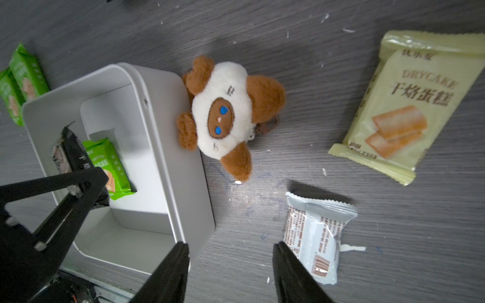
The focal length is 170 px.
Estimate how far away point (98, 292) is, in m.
0.370
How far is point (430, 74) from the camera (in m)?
0.099
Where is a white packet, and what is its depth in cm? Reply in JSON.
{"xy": [317, 220], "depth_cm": 14.3}
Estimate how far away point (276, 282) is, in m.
0.079
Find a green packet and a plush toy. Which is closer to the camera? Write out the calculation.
Green packet: at (430, 66), depth ≈ 9.8 cm
Plush toy: at (236, 100), depth ≈ 12.1 cm
Depths: 9.8 < 12.1
Closer: green packet
